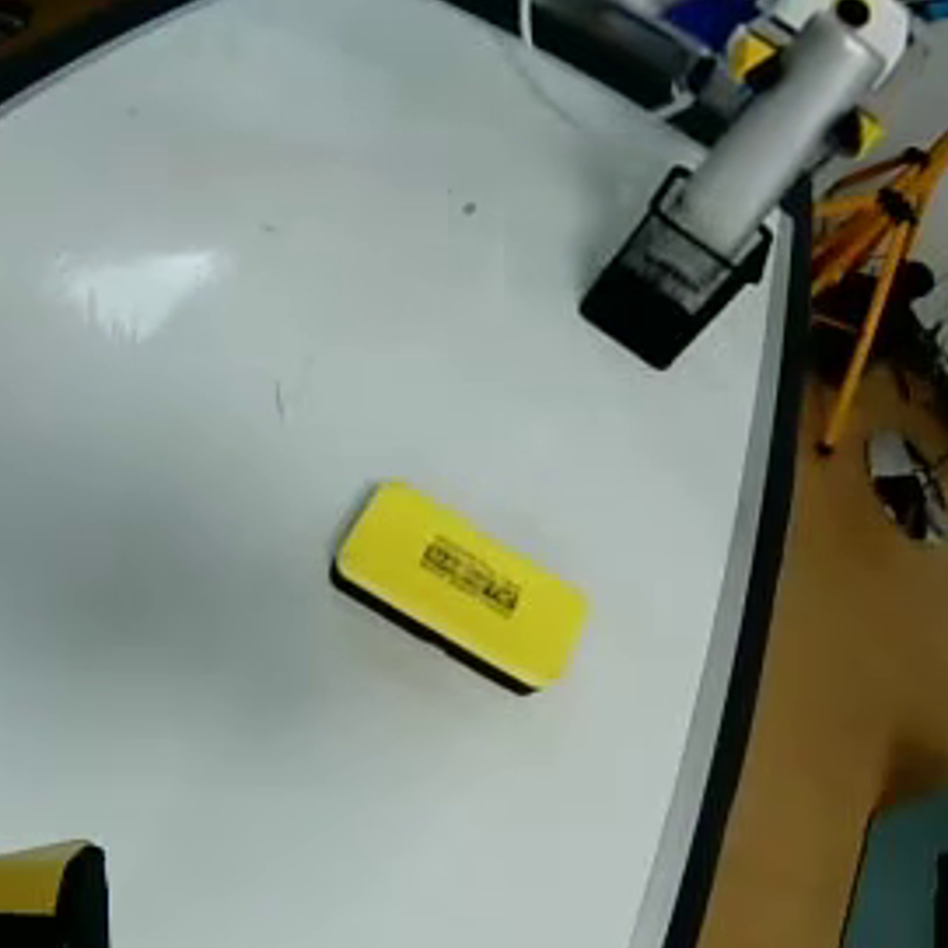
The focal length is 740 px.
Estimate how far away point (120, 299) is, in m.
0.332
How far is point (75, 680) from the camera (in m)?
0.252
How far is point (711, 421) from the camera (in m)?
0.472
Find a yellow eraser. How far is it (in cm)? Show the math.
Position in the image: (414, 557)
Opposite edges: (356, 526), (573, 653)
Size in the image = √((573 − 356)² + (653 − 526)²) = 251 px
Actual size ≈ 10.9 cm
Distance from the camera = focal length × actual size ÷ size in the image = 740 × 10.9 ÷ 251 = 32.1 cm
